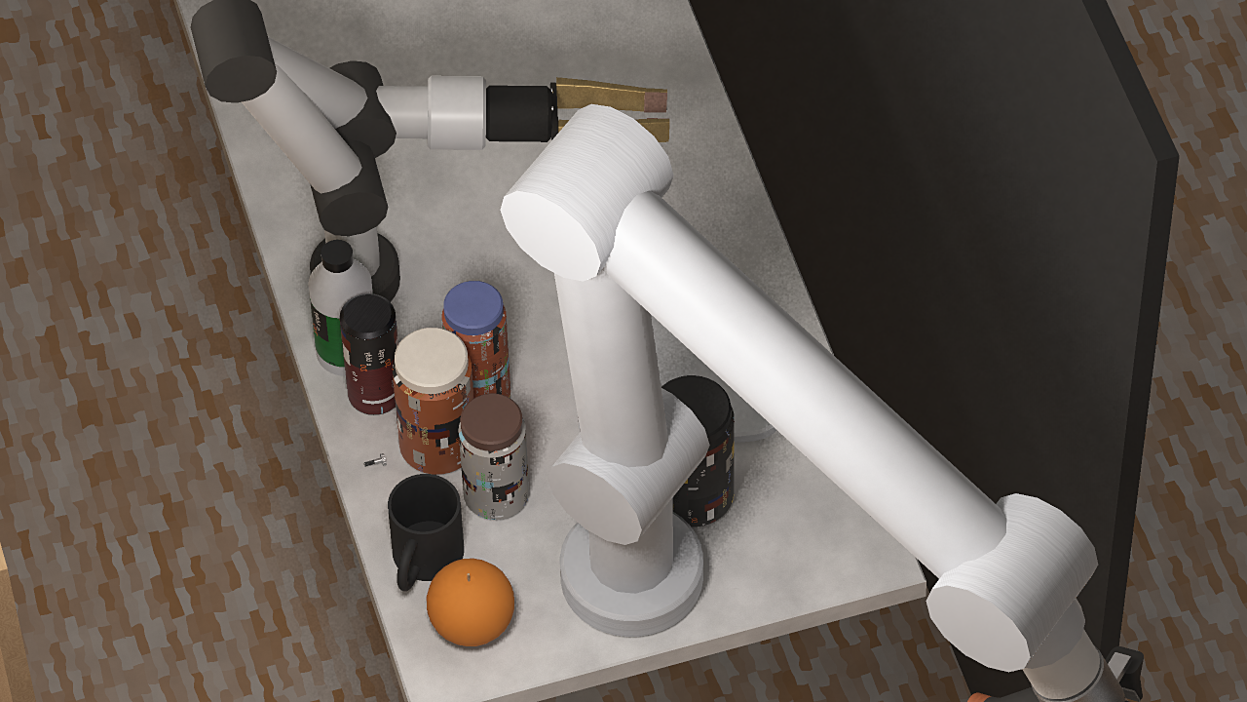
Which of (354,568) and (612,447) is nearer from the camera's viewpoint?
(612,447)

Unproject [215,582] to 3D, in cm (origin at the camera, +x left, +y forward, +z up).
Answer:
(45.9, 558.1, -26.0)

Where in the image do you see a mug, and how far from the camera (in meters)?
[424, 527], 4.702 meters

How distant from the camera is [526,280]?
4874 mm

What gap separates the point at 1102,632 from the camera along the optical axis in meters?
4.82

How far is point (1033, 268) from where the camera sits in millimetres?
4723

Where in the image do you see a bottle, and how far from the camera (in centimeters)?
(330, 298), 471.7 centimeters

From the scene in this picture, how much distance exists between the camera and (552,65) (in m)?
5.03

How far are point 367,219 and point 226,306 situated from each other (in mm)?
1089

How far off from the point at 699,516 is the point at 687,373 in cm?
18.0

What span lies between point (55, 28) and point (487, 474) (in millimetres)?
1600

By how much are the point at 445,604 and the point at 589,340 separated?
38.4 centimetres

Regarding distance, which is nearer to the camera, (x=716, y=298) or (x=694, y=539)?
(x=716, y=298)

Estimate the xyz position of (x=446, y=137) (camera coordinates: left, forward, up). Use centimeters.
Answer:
(16.9, 474.5, 20.4)

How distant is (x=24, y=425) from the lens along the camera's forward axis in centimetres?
570.9

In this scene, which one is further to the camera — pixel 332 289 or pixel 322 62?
pixel 322 62

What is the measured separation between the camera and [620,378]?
435.4 cm

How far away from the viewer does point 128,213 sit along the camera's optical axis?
588.5cm

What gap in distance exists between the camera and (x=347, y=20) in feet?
16.63
